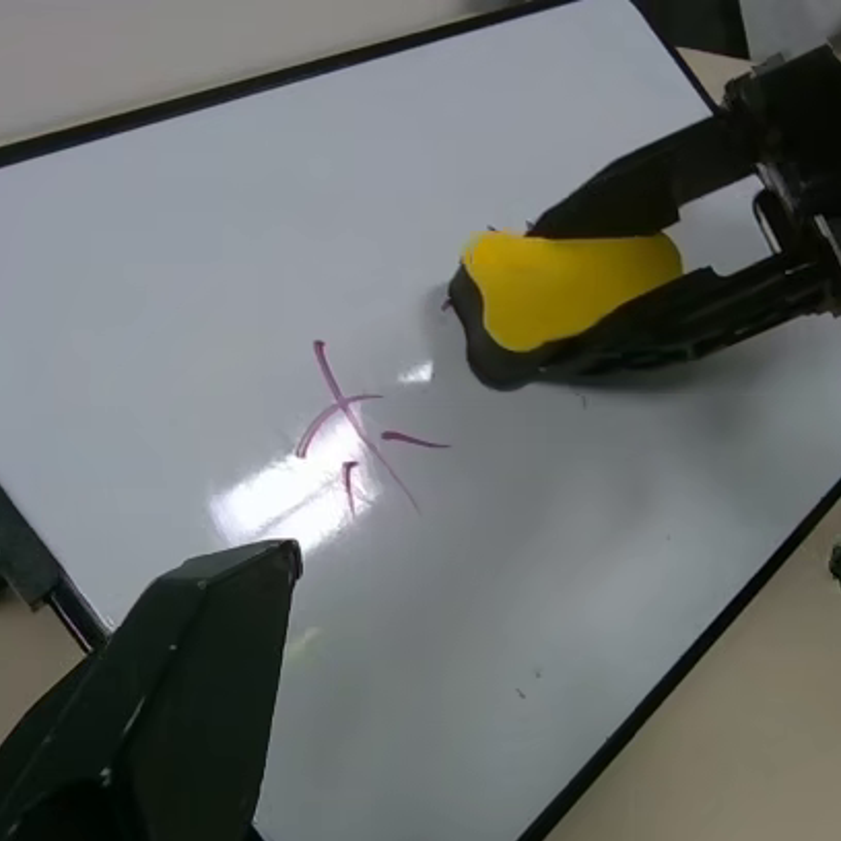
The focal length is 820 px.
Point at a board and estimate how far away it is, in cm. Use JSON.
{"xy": [180, 328], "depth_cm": 18.2}
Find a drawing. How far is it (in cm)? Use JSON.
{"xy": [341, 407], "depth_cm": 19.5}
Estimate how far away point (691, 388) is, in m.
0.253
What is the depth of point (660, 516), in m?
0.233
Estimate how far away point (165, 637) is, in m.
0.071
